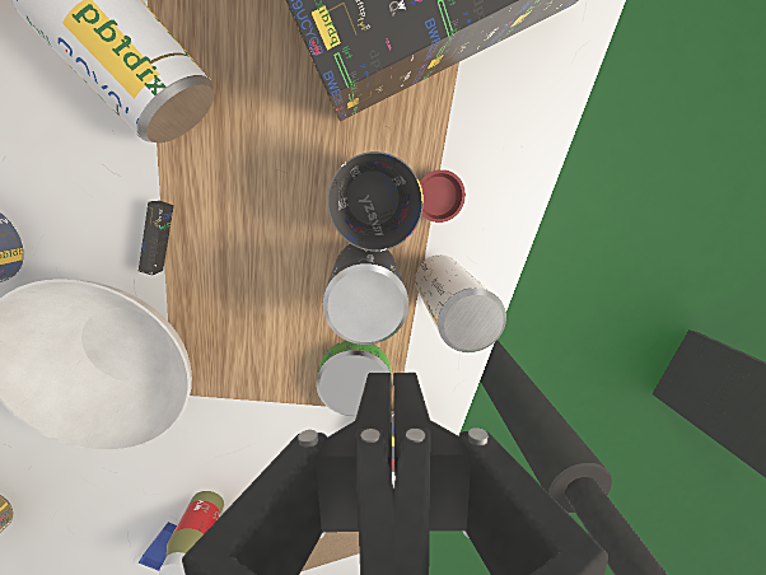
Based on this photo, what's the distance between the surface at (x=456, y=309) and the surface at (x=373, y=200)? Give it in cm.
about 15.5 cm
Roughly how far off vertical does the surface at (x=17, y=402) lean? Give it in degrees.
about 20°
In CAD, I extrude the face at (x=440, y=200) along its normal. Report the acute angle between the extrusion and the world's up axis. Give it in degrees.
about 0°
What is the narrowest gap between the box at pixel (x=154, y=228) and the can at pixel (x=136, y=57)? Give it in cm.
about 5.4 cm
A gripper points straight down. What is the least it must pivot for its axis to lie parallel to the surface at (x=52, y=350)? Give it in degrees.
about 45°
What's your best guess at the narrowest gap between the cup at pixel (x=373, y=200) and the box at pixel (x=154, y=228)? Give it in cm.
about 16.3 cm
